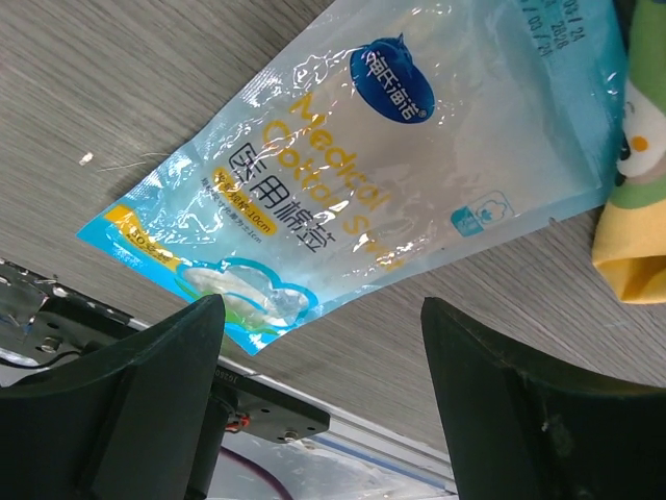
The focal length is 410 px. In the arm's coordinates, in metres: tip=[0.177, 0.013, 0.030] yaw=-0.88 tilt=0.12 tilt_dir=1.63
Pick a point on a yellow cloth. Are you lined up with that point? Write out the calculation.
Yellow cloth: pixel (630, 244)
Where the gripper would land: (324, 283)
Offset right in the picture: about 0.097 m
Offset up in the picture: about 0.030 m
Picture right, in the arm's axes = (cos(yaw), sin(yaw)) = (cos(-0.88), sin(-0.88)) = (0.637, -0.771)
Picture up, in the arm's axes = (-sin(yaw), cos(yaw)) = (0.771, 0.637)
Move = offset right * picture right + offset up * picture up = 0.097 * (0.637, -0.771) + 0.030 * (0.771, 0.637) = (0.085, -0.056) m
Target = tip + move = (0.177, 0.013) + (0.085, -0.056) = (0.262, -0.043) m
Length of the move = sqrt(0.085^2 + (-0.056)^2) = 0.102 m
Lined up (within 0.02 m)? 0.102 >= 0.02, so no
